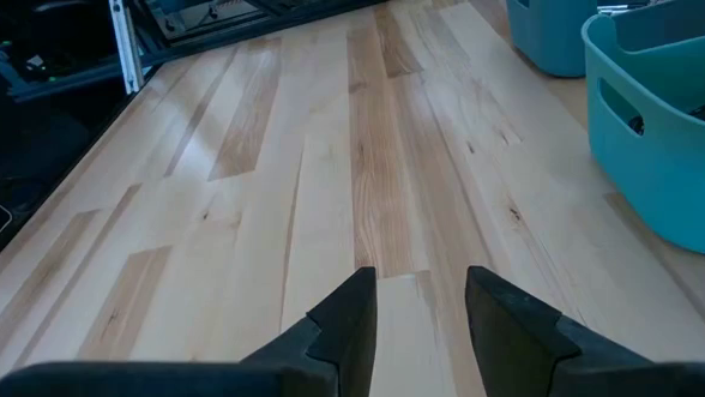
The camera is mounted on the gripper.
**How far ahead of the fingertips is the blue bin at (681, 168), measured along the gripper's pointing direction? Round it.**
Approximately 6 cm

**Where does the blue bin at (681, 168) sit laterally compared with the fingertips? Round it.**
Right: 11 cm

